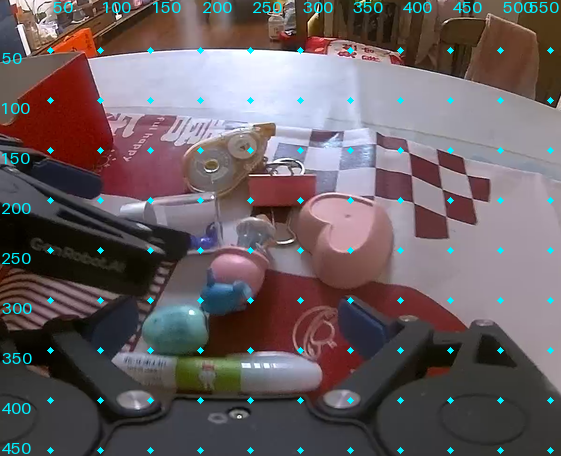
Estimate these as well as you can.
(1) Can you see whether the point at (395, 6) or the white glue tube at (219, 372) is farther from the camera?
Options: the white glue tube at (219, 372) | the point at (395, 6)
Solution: the point at (395, 6)
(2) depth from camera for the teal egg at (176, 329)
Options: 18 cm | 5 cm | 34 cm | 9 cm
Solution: 18 cm
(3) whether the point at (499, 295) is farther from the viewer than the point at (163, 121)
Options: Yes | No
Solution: No
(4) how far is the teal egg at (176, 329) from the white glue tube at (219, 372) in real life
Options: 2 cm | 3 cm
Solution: 3 cm
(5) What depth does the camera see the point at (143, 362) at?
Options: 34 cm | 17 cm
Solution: 17 cm
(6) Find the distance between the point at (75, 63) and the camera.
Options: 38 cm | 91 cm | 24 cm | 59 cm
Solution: 24 cm
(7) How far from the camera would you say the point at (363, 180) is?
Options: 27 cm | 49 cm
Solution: 27 cm
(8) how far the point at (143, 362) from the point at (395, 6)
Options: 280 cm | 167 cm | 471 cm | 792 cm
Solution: 167 cm
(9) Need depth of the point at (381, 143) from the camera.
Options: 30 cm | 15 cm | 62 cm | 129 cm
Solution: 30 cm
